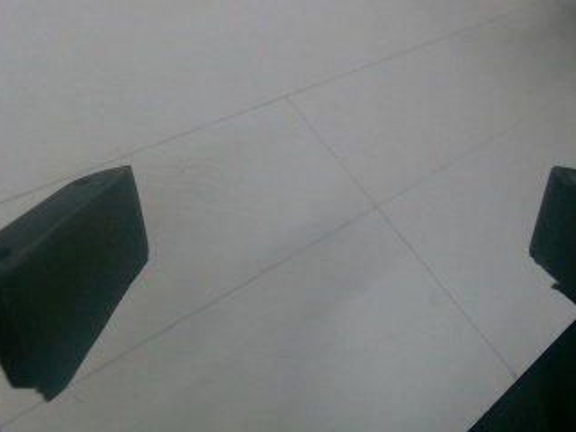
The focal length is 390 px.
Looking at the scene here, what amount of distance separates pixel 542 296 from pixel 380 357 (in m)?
0.100

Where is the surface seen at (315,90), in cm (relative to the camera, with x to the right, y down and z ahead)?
(1.8, -8.1, 25.3)

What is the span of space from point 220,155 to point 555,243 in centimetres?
17.3

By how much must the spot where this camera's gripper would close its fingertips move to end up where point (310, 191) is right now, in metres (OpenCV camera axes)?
(0.001, -0.009, 0.107)

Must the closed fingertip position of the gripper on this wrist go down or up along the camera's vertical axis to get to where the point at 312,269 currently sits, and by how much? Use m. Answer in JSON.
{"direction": "down", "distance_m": 0.031}

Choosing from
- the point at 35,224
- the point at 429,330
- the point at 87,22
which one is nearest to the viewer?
the point at 35,224

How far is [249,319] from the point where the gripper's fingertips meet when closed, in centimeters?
9.1

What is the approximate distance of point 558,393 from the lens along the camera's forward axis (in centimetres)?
17.6

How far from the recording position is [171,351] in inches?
6.55

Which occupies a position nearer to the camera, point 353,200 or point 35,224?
point 35,224

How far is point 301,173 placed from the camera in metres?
0.220

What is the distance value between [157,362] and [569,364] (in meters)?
0.194

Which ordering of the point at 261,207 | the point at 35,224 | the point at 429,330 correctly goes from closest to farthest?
the point at 35,224
the point at 429,330
the point at 261,207

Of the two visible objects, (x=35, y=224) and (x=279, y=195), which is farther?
(x=279, y=195)

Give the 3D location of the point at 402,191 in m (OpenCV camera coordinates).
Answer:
(0.066, -0.014, 0.223)

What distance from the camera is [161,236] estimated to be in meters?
0.191

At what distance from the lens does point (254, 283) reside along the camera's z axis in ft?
0.609

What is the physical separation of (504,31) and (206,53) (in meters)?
0.248

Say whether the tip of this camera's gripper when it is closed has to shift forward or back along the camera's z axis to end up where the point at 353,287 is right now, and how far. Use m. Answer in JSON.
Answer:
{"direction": "forward", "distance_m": 0.083}

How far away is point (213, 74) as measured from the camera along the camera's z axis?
249 millimetres

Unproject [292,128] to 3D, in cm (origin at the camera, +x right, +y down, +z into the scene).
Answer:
(0.3, -5.2, 23.5)

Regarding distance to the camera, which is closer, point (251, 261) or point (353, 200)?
point (251, 261)

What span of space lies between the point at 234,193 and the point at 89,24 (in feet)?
0.511

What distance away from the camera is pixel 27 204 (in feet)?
0.627

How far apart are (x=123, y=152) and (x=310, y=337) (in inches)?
5.38

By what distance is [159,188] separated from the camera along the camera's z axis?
204 millimetres

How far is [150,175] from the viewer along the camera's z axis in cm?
20.7
